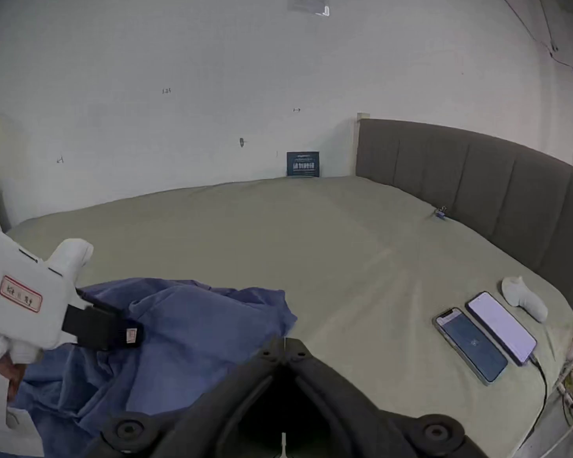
### So how far away from us is the spot at pixel (x=327, y=225) in this picture?
Its depth is about 55.7 centimeters.

### Is it the spot at pixel (x=298, y=79) or the spot at pixel (x=310, y=235) that's closer to the camera?
The spot at pixel (x=310, y=235), it seems.

### Which has the larger depth value, the spot at pixel (x=295, y=213) or the spot at pixel (x=343, y=314)?
That would be the spot at pixel (x=295, y=213).

### Looking from the camera, how much further away is the spot at pixel (x=253, y=279) than the spot at pixel (x=448, y=338)?
The spot at pixel (x=253, y=279) sits 12.8 centimeters further back.

### How far apart are the spot at pixel (x=253, y=279) and the spot at pixel (x=448, y=338) in real space, point to point?
It's about 32.9 centimeters.

### Now find how far the spot at pixel (x=295, y=213) is from the spot at pixel (x=298, y=79).
73.8 centimeters

